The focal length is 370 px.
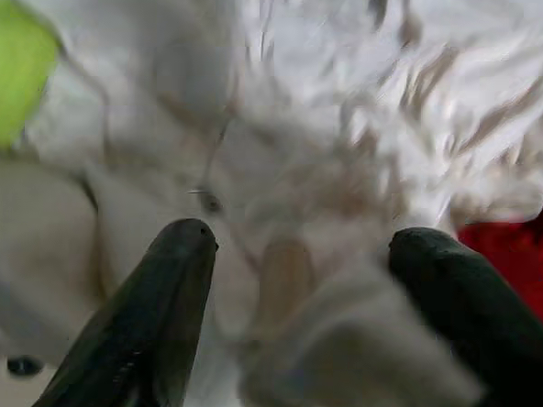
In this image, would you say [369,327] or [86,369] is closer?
[86,369]

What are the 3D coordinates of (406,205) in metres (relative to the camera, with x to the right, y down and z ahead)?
(0.048, 0.001, 0.132)

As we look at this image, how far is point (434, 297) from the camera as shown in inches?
2.87

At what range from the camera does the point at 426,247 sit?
0.082 meters

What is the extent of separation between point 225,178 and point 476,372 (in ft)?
0.373

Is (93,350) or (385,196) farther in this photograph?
(385,196)

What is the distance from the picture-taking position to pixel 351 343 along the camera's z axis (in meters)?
0.081

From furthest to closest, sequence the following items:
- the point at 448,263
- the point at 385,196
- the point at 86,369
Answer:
the point at 385,196 > the point at 448,263 > the point at 86,369

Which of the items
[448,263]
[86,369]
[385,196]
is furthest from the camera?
[385,196]

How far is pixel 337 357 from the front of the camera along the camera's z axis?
0.266ft

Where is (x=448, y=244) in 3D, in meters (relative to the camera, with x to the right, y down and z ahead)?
(0.040, 0.009, 0.082)

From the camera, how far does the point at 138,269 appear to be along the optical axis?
7.4 cm

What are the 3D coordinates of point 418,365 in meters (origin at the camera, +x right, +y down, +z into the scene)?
(0.027, 0.030, 0.069)

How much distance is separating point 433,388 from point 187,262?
0.169ft

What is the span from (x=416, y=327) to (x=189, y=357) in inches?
1.85

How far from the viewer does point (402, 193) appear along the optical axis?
13.4 cm

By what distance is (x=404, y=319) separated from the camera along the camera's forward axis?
0.074m

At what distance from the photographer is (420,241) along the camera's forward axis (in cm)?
8.5

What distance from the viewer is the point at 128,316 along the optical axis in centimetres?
6.1

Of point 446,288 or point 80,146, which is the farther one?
point 80,146

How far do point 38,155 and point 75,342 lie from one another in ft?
0.380

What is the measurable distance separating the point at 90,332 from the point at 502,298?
0.071m

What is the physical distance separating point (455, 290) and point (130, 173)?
0.425 ft
